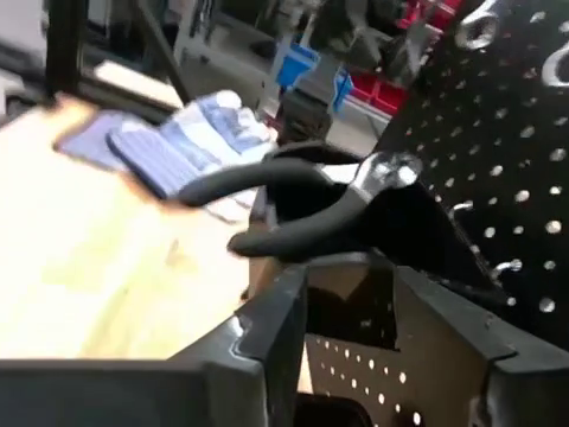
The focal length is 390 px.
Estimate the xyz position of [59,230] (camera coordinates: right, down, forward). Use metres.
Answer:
(-0.223, 0.017, 0.397)

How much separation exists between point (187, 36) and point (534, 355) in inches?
101.42

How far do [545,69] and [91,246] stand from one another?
40.5cm

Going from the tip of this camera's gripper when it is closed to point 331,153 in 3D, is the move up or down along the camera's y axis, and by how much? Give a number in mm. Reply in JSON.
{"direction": "up", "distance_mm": 54}

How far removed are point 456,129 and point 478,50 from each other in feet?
0.18

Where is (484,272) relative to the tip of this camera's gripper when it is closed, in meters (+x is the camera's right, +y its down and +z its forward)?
(0.080, 0.010, 0.073)

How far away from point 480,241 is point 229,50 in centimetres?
255.7

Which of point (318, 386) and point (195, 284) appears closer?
point (318, 386)

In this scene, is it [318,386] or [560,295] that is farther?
[318,386]

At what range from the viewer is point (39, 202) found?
0.42 m

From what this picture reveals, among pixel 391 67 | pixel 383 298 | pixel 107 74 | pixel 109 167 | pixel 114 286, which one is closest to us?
pixel 383 298

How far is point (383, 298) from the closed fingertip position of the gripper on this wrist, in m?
0.05

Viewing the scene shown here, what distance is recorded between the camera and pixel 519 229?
7.11 inches

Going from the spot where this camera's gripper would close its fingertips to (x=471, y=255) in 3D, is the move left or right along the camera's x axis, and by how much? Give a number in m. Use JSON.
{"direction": "right", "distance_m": 0.077}

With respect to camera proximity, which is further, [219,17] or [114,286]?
[219,17]

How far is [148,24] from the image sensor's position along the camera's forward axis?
0.55 meters

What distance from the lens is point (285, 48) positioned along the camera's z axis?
2316 millimetres

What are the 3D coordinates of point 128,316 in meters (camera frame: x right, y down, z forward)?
(-0.138, 0.091, 0.350)

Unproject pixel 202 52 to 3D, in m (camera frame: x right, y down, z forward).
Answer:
(-0.498, -0.984, 2.380)

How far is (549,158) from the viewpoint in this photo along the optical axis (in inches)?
6.93

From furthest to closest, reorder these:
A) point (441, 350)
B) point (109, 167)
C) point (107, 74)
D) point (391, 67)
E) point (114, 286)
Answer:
point (107, 74), point (109, 167), point (114, 286), point (391, 67), point (441, 350)

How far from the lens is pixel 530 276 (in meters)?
0.17

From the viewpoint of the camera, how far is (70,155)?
0.49 meters

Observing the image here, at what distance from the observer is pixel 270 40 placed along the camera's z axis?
3.05m

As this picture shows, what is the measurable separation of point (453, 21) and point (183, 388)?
316 millimetres

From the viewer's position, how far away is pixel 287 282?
9.1cm

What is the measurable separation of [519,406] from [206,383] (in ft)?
0.14
